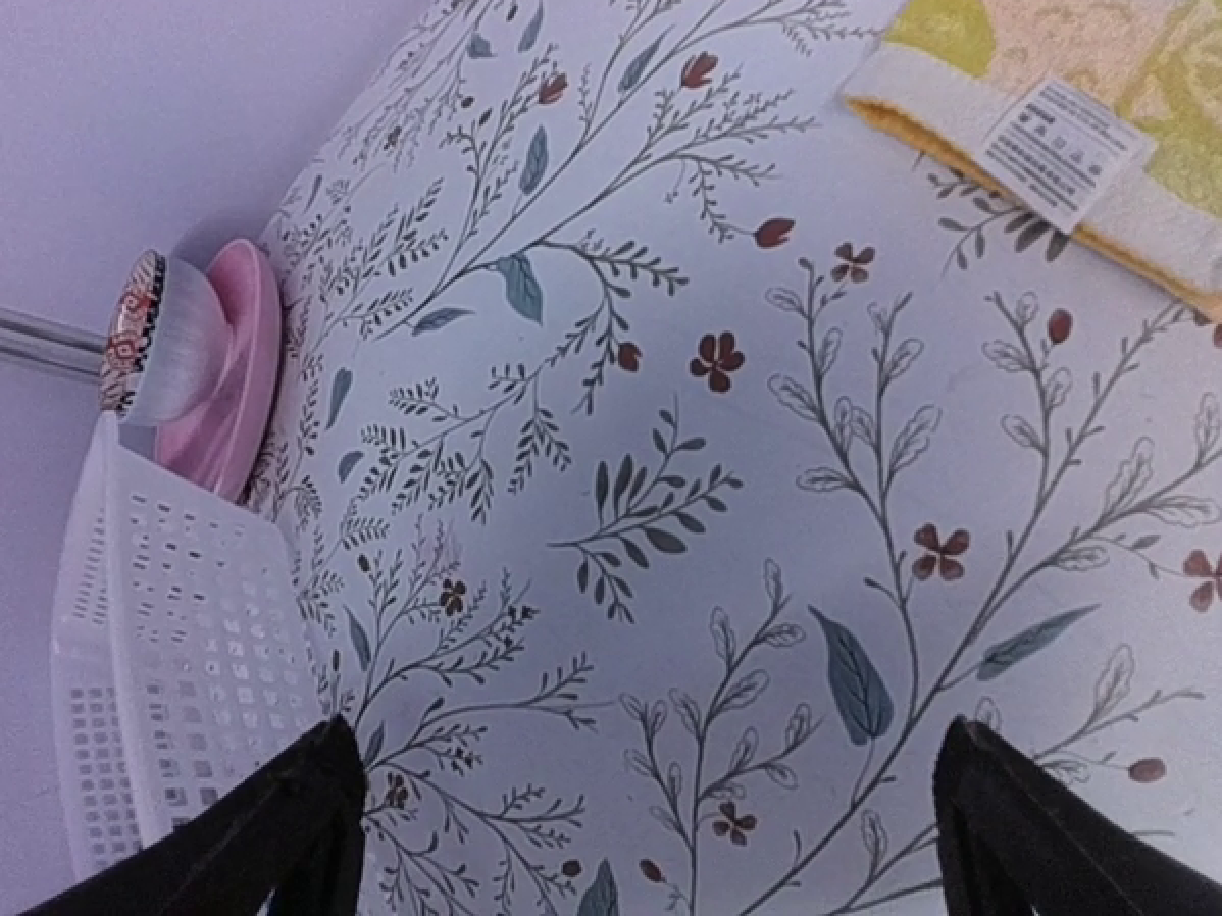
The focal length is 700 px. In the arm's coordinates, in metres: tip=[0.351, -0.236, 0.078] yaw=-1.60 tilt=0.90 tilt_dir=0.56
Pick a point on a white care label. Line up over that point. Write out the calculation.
White care label: at (1057, 149)
Where the gripper would land: (830, 702)
Gap right in the picture ≈ 0.072 m
Gap up in the picture ≈ 0.117 m
Picture right, in the arm's axes = (cos(yaw), sin(yaw)) = (cos(-1.60), sin(-1.60)) = (-0.029, -1.000)
Picture up, in the arm's axes = (-sin(yaw), cos(yaw)) = (1.000, -0.029)
Move = gap right × picture right + gap up × picture up = 0.072 × (-0.029, -1.000) + 0.117 × (1.000, -0.029) = (0.115, -0.075) m
New position = tip + move = (0.351, -0.236) + (0.115, -0.075) = (0.466, -0.311) m
Distance to move = √(0.115² + (-0.075)²) = 0.137 m
Lined up before moving (within 0.02 m)? 0.137 ≥ 0.02, so no
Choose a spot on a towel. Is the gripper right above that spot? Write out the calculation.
Towel: at (1176, 29)
Where the gripper would land: (830, 702)
Gap right in the picture ≈ 0.114 m
Gap up in the picture ≈ 0.147 m
Picture right, in the arm's axes = (cos(yaw), sin(yaw)) = (cos(-1.60), sin(-1.60)) = (-0.029, -1.000)
Picture up, in the arm's axes = (-sin(yaw), cos(yaw)) = (1.000, -0.029)
Move = gap right × picture right + gap up × picture up = 0.114 × (-0.029, -1.000) + 0.147 × (1.000, -0.029) = (0.144, -0.118) m
New position = tip + move = (0.351, -0.236) + (0.144, -0.118) = (0.495, -0.354) m
Distance to move = √(0.144² + (-0.118)²) = 0.186 m
Lined up (within 0.02 m)? 0.186 ≥ 0.02, so no
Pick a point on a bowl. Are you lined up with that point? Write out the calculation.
Bowl: at (170, 335)
Where the gripper would land: (830, 702)
Gap right in the picture ≈ -0.363 m
Gap up in the picture ≈ 0.165 m
Picture right, in the arm's axes = (cos(yaw), sin(yaw)) = (cos(-1.60), sin(-1.60)) = (-0.029, -1.000)
Picture up, in the arm's axes = (-sin(yaw), cos(yaw)) = (1.000, -0.029)
Move = gap right × picture right + gap up × picture up = -0.363 × (-0.029, -1.000) + 0.165 × (1.000, -0.029) = (0.176, 0.358) m
New position = tip + move = (0.351, -0.236) + (0.176, 0.358) = (0.527, 0.122) m
Distance to move = √(0.176² + 0.358²) = 0.399 m
Lined up (within 0.02 m)? 0.399 ≥ 0.02, so no
